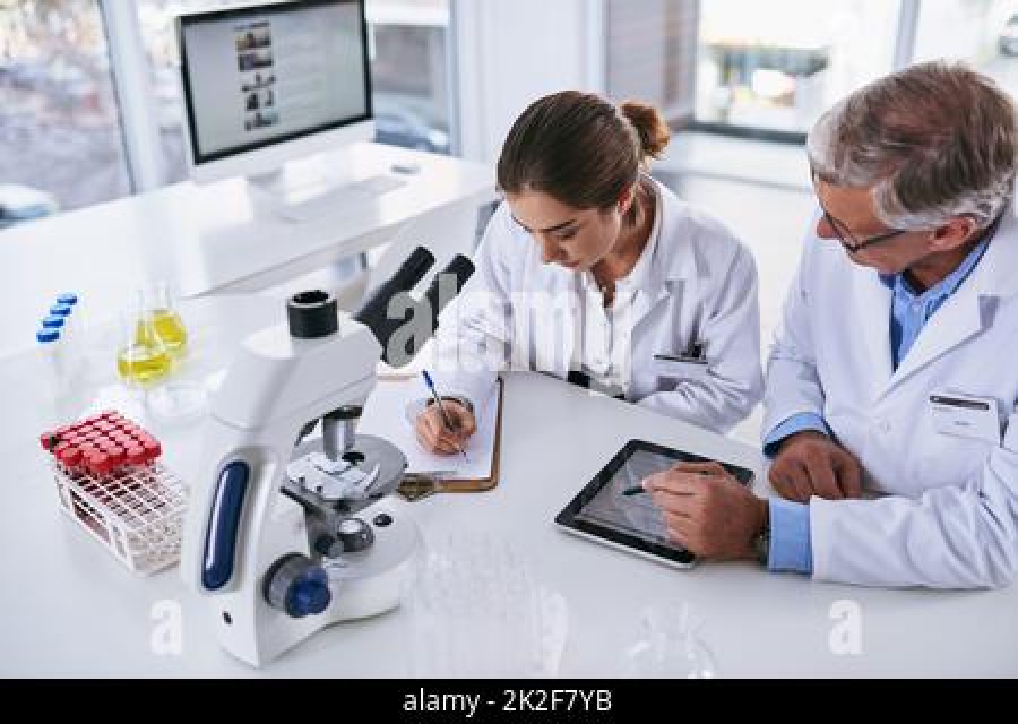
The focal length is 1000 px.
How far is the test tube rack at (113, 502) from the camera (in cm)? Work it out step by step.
Edges: (93, 414), (150, 574)
Real size ≈ 21.8 cm
Size in the image = sqrt((150 - 93)^2 + (574 - 414)^2) = 170 px
Distance = focal length * real size / size in the image = 1000 * 21.8 / 170 = 128.2 cm
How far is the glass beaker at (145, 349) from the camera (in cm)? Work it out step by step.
Edges: (145, 311), (145, 386)
Real size ≈ 12.5 cm
Size in the image = 386 - 311 = 75 px
Distance = focal length * real size / size in the image = 1000 * 12.5 / 75 = 166.7 cm
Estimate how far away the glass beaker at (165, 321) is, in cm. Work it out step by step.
Edges: (148, 284), (182, 361)
Real size ≈ 14.7 cm
Size in the image = sqrt((182 - 148)^2 + (361 - 284)^2) = 84 px
Distance = focal length * real size / size in the image = 1000 * 14.7 / 84 = 175.0 cm
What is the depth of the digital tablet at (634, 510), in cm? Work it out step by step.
Edges: (554, 522), (753, 475)
Real size ≈ 26.2 cm
Size in the image = sqrt((753 - 554)^2 + (522 - 475)^2) = 204 px
Distance = focal length * real size / size in the image = 1000 * 26.2 / 204 = 128.4 cm
